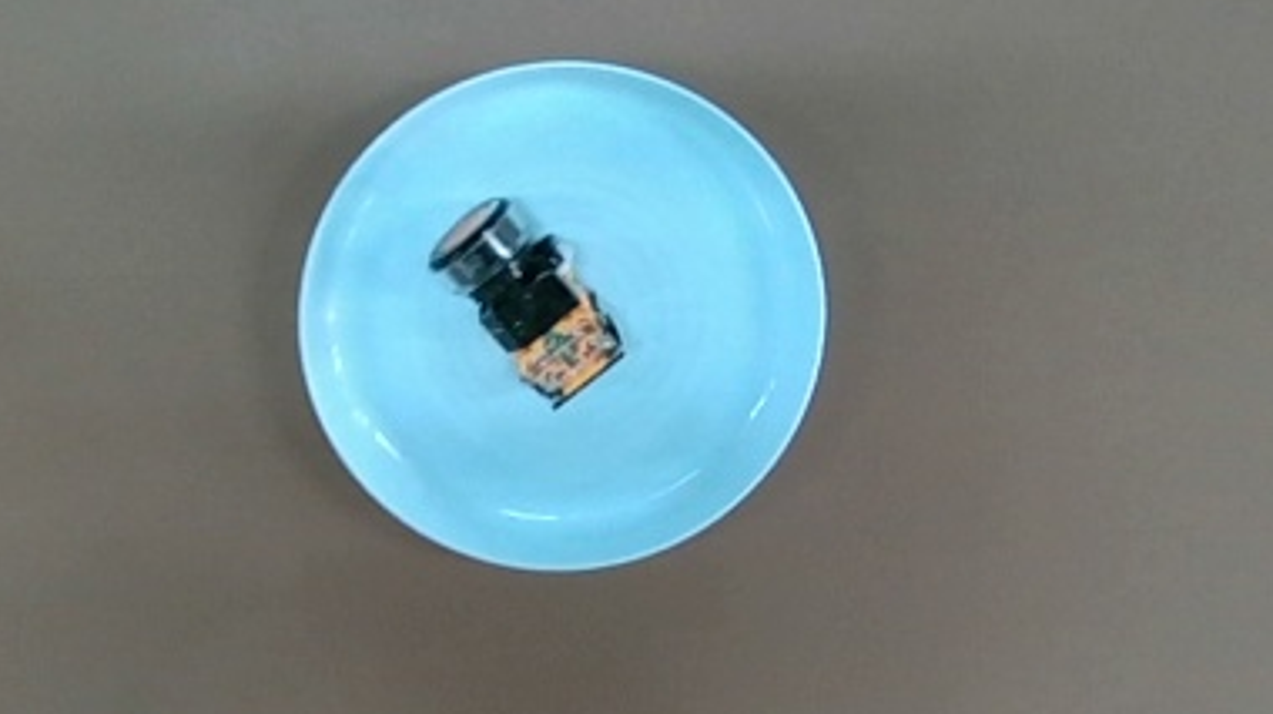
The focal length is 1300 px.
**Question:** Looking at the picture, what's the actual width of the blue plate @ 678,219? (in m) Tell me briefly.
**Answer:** The physical width of the blue plate @ 678,219 comes out to 0.185 m.

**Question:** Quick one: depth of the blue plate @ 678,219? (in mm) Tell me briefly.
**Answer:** Relative to the camera, the blue plate @ 678,219 sits at a depth of 458 mm.

